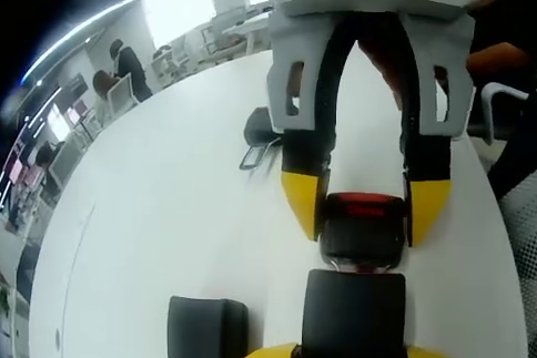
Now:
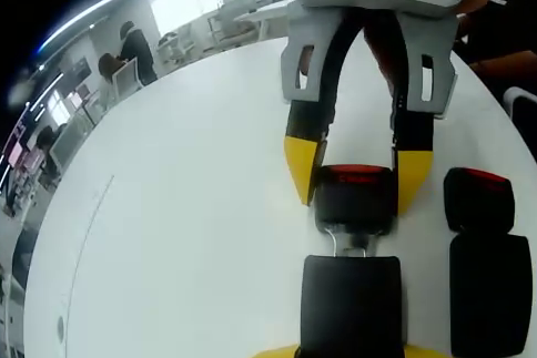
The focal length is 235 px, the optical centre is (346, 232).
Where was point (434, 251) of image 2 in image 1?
hidden
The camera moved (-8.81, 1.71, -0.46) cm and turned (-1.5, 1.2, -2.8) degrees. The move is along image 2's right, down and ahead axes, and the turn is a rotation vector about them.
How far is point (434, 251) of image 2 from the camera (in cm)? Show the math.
Same point in image 1: hidden, so can't triangulate
Depth ≈ 15.4 cm
